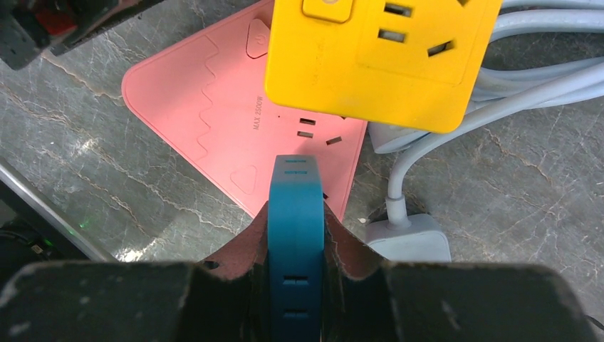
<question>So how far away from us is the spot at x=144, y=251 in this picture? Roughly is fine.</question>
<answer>Maybe 0.23 m.</answer>
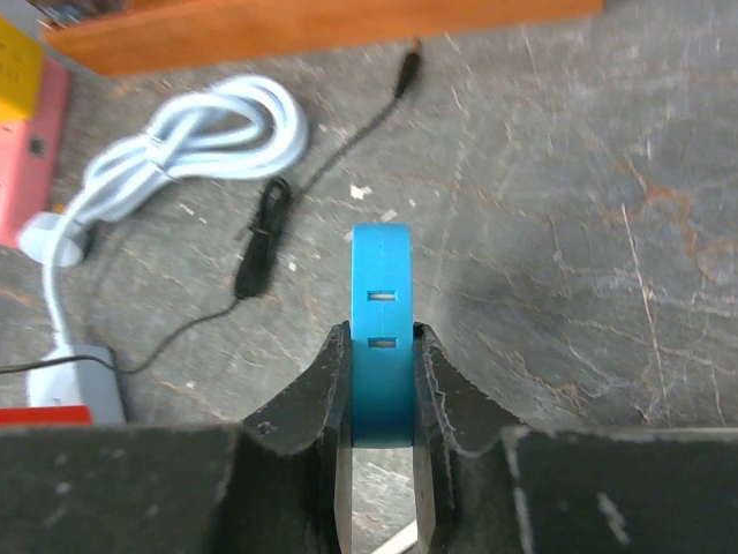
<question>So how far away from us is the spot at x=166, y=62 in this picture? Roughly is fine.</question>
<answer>Maybe 0.33 m.</answer>
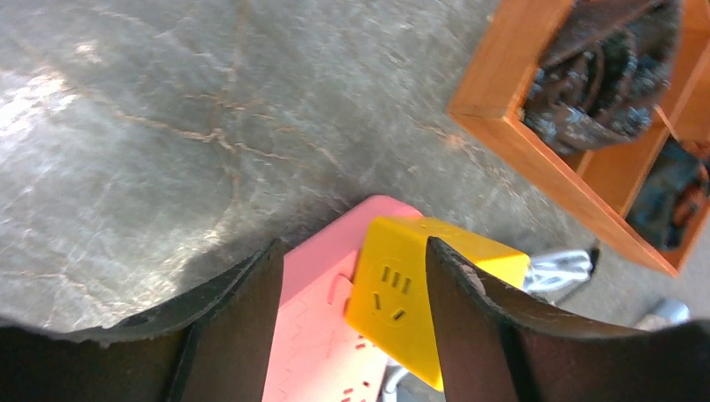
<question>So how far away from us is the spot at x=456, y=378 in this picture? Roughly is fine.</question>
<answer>Maybe 0.10 m.</answer>
